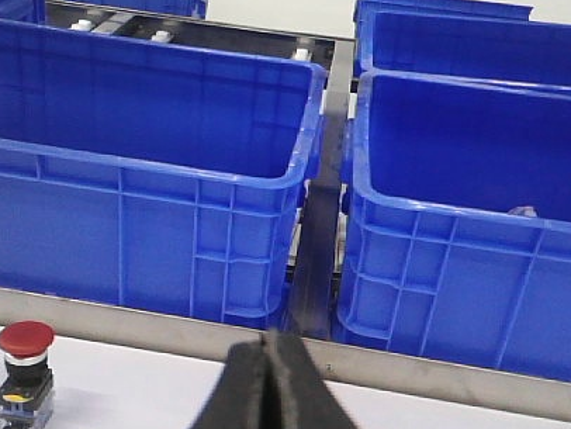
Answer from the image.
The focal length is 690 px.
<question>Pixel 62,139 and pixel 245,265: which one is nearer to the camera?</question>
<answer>pixel 245,265</answer>
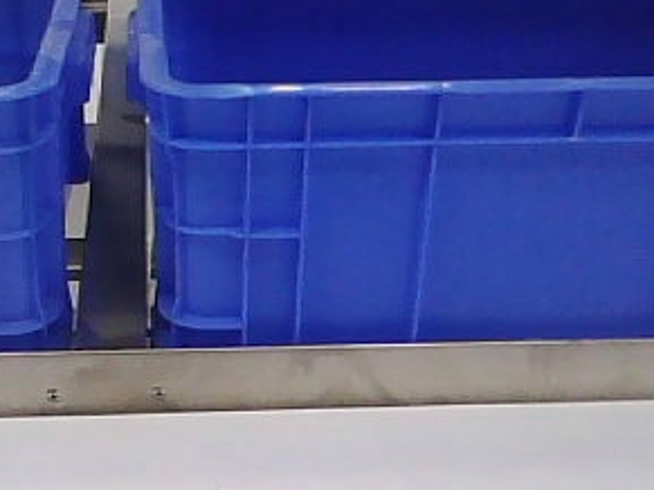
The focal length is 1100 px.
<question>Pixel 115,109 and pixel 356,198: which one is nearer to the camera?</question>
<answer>pixel 356,198</answer>
